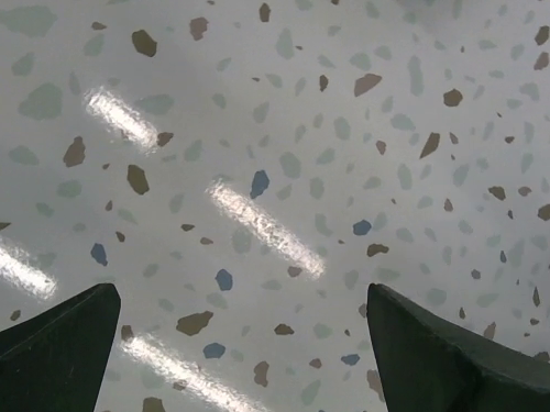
Tell me how far into the scene the surface at 62,208 sits, measured from the camera. [inches]
Answer: In camera coordinates, the surface at 62,208 has a depth of 10.8 in.
Using depth, how far is the surface at 62,208 from the surface at 355,53, in inches?
Answer: The real-world distance between the surface at 62,208 and the surface at 355,53 is approximately 9.5 in.
How far is the surface at 275,178 from me, looking through this camera, in inches?
Answer: The range from the camera to the surface at 275,178 is 12.4 in.
